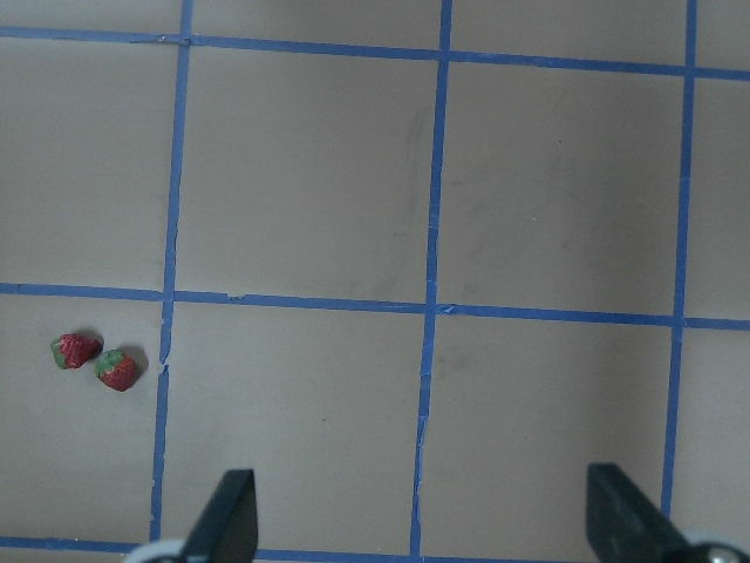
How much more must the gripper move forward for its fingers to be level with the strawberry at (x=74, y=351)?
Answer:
0.316 m.
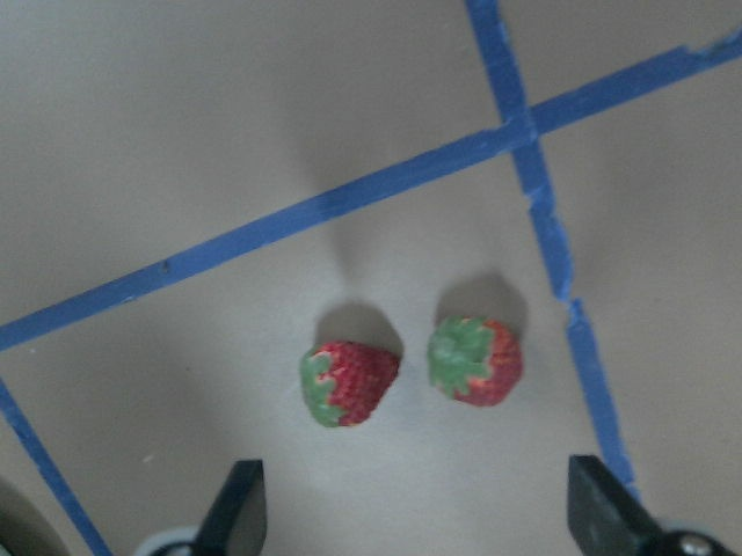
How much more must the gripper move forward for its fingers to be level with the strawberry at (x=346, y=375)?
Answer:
0.025 m.
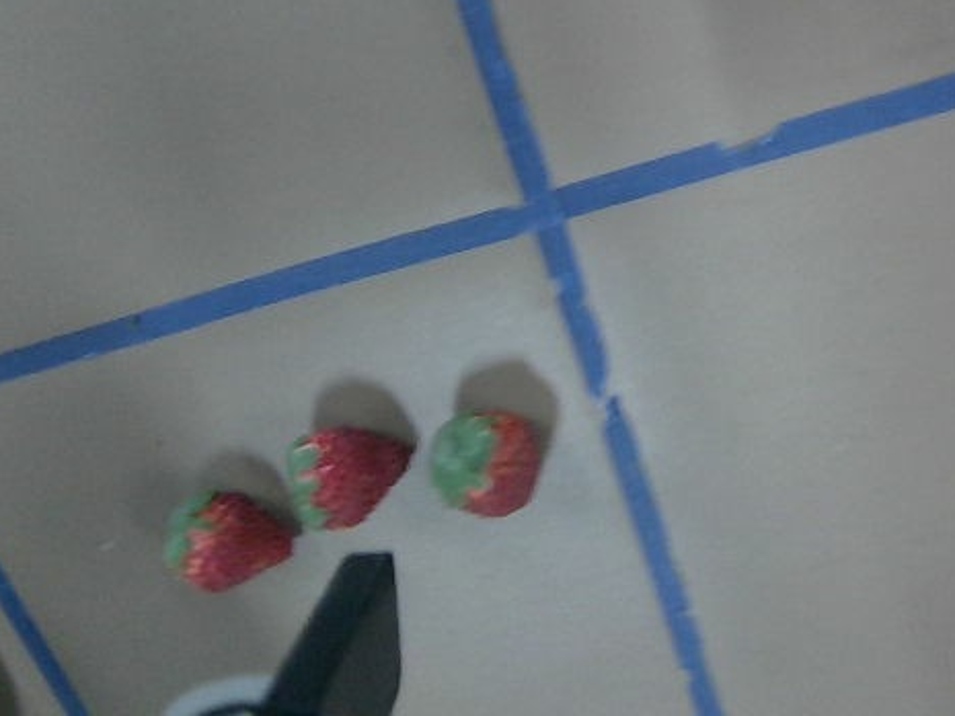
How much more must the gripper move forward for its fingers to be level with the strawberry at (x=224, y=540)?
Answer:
0.133 m.
